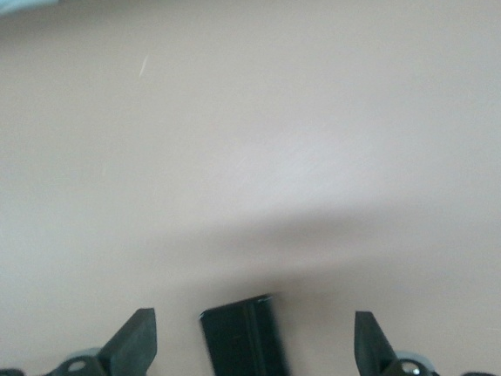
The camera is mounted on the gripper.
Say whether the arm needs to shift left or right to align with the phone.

Going by the photo, left.

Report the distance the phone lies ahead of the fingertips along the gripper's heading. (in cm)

The phone: 14.5 cm.

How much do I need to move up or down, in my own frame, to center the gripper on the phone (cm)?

That's 11.1 cm down, gripper frame.

